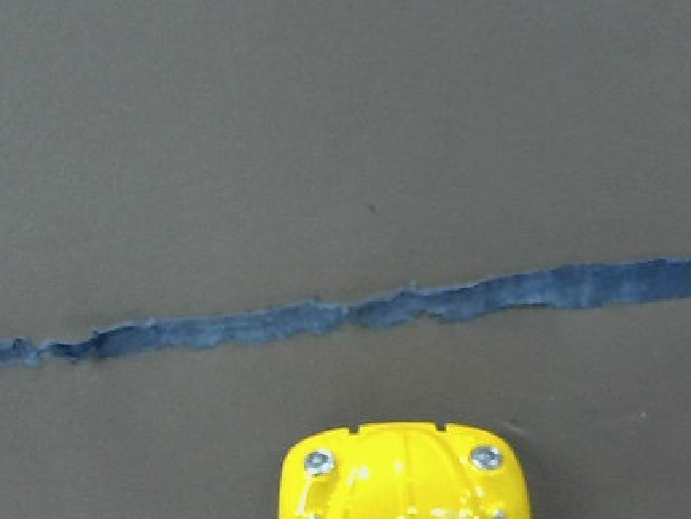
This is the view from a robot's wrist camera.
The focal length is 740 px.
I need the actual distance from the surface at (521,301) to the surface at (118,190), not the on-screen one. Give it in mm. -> 90 mm
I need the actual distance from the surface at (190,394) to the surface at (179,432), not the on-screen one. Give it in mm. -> 9 mm
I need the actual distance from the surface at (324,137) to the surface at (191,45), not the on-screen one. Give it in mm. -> 35 mm
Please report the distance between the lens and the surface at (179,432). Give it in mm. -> 160 mm
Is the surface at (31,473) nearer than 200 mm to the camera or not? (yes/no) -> yes
